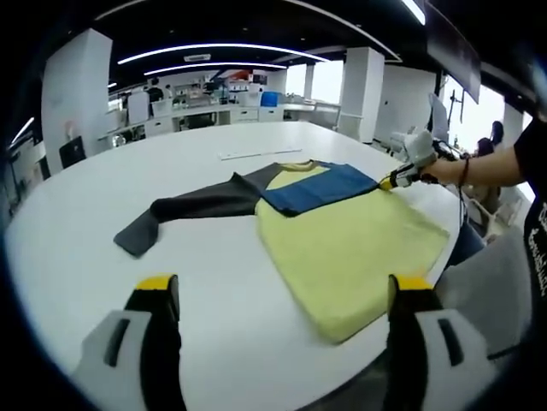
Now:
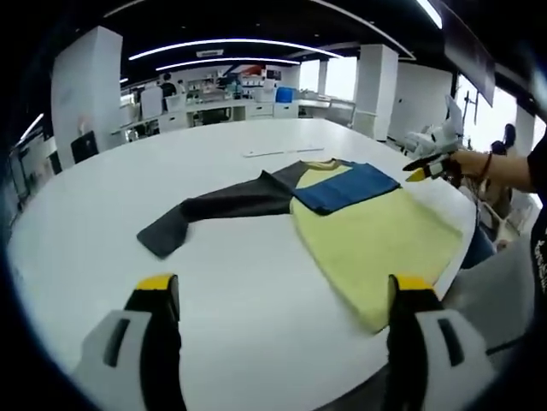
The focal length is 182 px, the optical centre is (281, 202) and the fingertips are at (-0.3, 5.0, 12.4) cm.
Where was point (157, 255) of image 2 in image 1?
[133, 254]
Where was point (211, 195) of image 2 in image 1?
[181, 196]
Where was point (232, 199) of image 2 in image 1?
[200, 201]
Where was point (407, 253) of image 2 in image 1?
[382, 254]
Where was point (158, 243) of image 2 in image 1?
[134, 243]
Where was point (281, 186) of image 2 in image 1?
[251, 187]
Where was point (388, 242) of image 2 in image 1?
[361, 243]
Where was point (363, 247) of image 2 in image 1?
[331, 248]
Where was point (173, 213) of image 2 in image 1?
[147, 214]
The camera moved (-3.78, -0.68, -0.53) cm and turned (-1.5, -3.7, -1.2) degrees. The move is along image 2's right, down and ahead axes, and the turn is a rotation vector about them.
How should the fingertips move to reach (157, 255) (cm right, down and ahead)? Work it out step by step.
Same point in image 1: (133, 254)
Lens distortion: too large to triangulate
Depth ≈ 22.2 cm
Right of the camera ≈ -19.0 cm
Down from the camera ≈ 8.2 cm
Offset = (right, down, depth) − fingertips = (-19.0, 8.2, 22.2) − (-0.3, 5.0, 12.4) = (-18.7, 3.2, 9.8) cm
Would the fingertips close on that exact spot? no
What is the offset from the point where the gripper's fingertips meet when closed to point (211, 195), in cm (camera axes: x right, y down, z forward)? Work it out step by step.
Same point in image 1: (181, 196)
Lens distortion: too large to triangulate
Depth ≈ 31.1 cm
Right of the camera ≈ -12.7 cm
Down from the camera ≈ -1.2 cm
Offset = (right, down, depth) − fingertips = (-12.7, -1.2, 31.1) − (-0.3, 5.0, 12.4) = (-12.4, -6.2, 18.7) cm
Would the fingertips close on that exact spot? no
